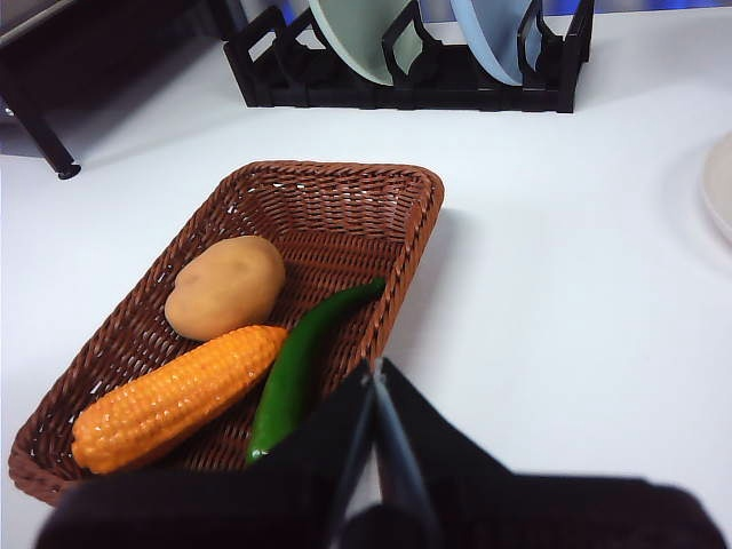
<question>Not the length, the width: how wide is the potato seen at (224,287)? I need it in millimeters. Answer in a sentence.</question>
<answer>The span of the potato seen at (224,287) from edge to edge is 85 mm.</answer>
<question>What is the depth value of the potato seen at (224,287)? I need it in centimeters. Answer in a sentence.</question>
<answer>Along the camera's viewing axis, the potato seen at (224,287) is 34.9 cm out.</answer>
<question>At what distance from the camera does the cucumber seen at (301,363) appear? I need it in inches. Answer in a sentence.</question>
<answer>The cucumber seen at (301,363) sits 12.5 in from the camera.</answer>
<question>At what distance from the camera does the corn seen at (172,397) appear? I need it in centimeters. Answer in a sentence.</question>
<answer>In this image, the depth of the corn seen at (172,397) is roughly 30.7 cm.</answer>
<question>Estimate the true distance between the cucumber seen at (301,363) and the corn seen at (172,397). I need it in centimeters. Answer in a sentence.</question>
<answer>The distance of the cucumber seen at (301,363) from the corn seen at (172,397) is about 7.8 cm.</answer>
